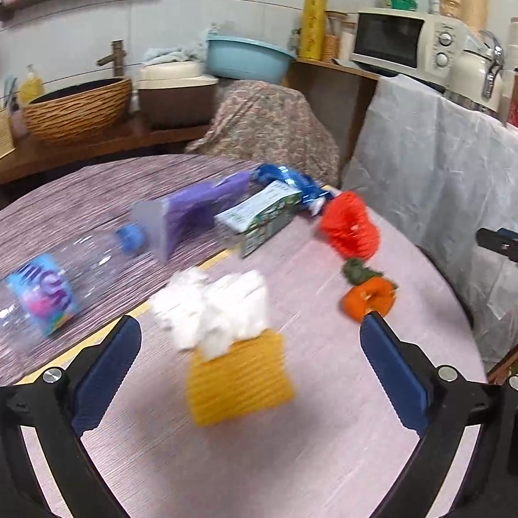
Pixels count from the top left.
Horizontal position check: is the white tissue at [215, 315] right or left of the microwave at [416, 45] in the image? left
If the fingers spread to 200 millimeters, is the white tissue too wide for them? Write 1 for yes and 0 for no. 0
Left or right: which way does the microwave at [416, 45] travel to reach the blue wrapper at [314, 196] in this shot? left
Regarding the picture, is the white tissue down or up from the blue wrapper? down
